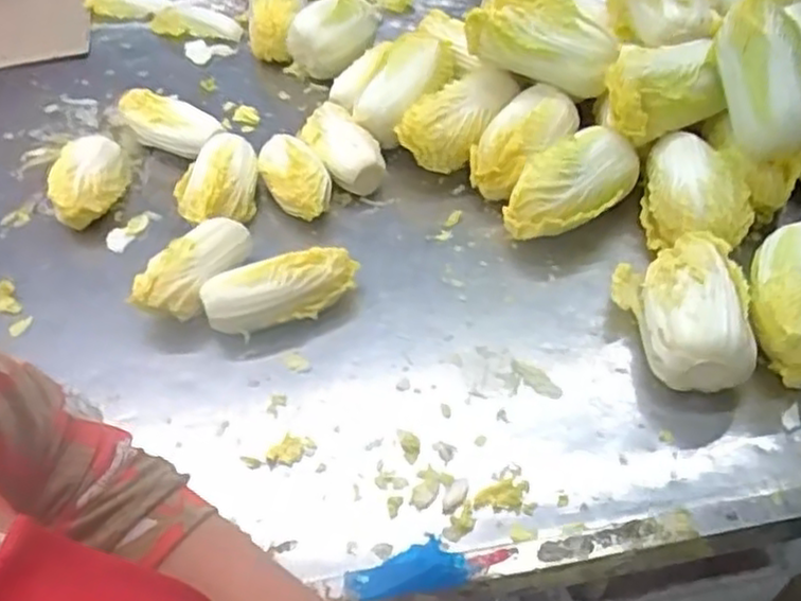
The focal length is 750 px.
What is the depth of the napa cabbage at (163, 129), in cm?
77.3
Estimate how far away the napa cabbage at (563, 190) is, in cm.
68.2
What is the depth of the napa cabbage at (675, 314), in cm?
58.8
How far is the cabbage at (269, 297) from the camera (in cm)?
60.7
